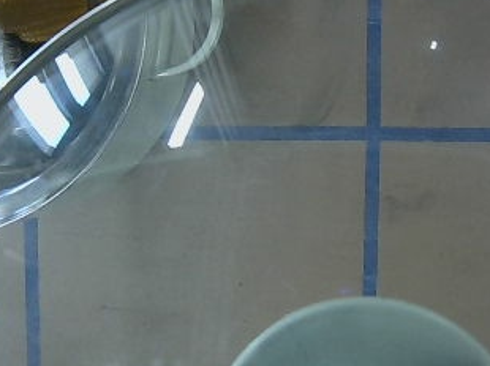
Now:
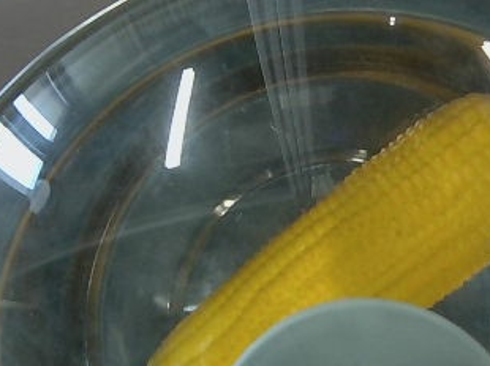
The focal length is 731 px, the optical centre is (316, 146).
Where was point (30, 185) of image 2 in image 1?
out of view
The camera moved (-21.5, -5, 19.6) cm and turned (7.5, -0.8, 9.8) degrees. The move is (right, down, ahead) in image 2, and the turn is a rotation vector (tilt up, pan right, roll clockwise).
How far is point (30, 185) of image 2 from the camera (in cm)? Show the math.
In image 1: out of view, so can't triangulate
Estimated depth ≈ 21.0 cm
